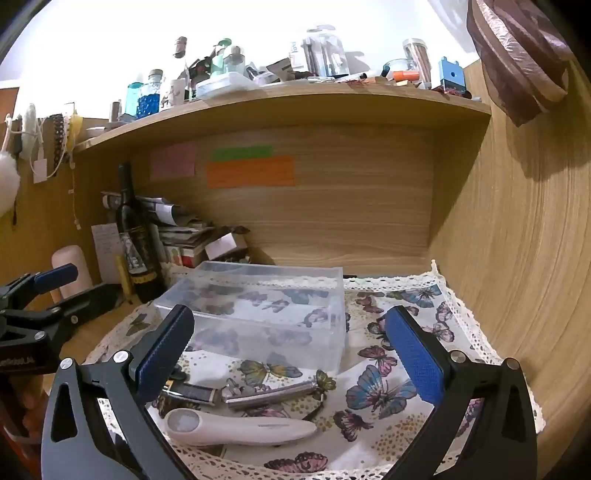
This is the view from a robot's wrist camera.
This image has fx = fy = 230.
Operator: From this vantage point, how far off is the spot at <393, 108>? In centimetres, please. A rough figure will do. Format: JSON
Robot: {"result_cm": 26}
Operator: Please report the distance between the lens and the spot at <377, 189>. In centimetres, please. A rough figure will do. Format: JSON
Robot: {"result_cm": 45}
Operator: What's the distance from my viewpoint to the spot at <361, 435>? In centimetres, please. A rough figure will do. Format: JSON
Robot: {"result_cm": 16}
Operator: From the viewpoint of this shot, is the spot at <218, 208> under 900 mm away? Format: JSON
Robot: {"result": true}
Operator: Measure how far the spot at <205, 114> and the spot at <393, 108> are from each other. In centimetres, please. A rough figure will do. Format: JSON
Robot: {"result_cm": 27}
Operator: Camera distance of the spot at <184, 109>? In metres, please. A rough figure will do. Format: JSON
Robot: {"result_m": 0.25}
